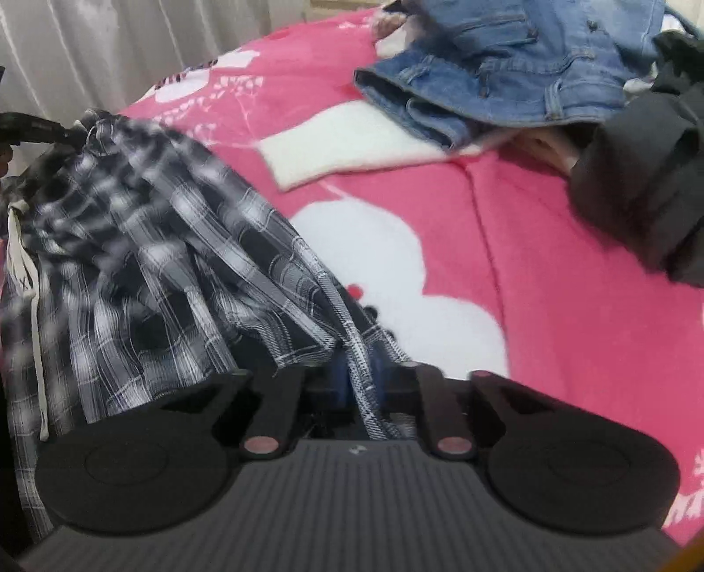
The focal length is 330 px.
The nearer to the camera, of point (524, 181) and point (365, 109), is point (524, 181).
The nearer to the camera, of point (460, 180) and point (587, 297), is point (587, 297).
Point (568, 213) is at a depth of 17.8 centimetres.
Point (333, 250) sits 16.4 centimetres from the camera.
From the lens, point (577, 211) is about 17.9 centimetres away.
